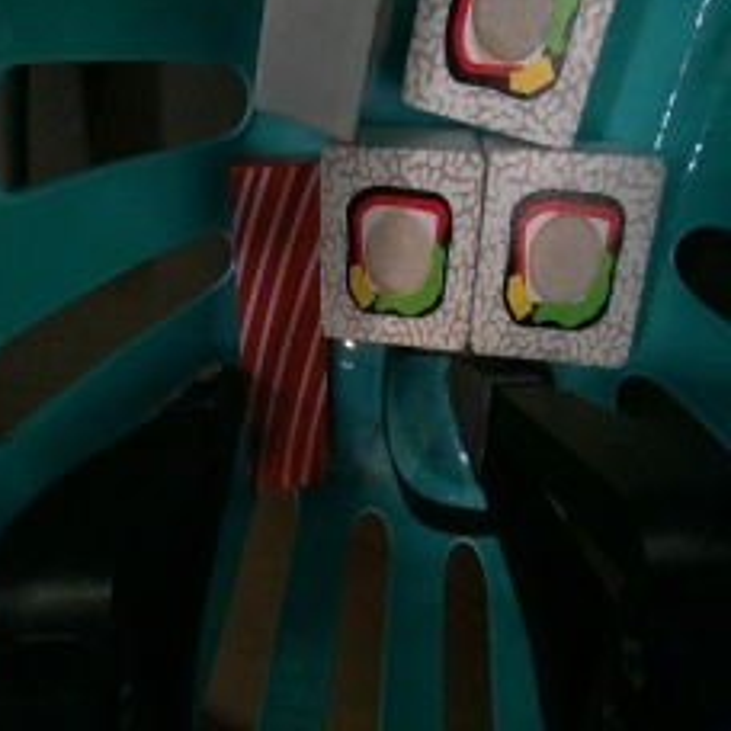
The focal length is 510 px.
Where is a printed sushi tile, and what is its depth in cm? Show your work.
Position in the image: (565, 235)
Edges: (481, 247), (647, 259)
Size in pixels = √((647 - 481)² + (259 - 247)²) = 166 px
Physical size ≈ 3.8 cm
Depth = focal length · physical size / size in pixels = 510 · 3.8 / 166 = 11.7 cm
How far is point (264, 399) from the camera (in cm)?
14.6
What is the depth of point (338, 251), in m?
0.130
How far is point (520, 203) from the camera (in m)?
0.118
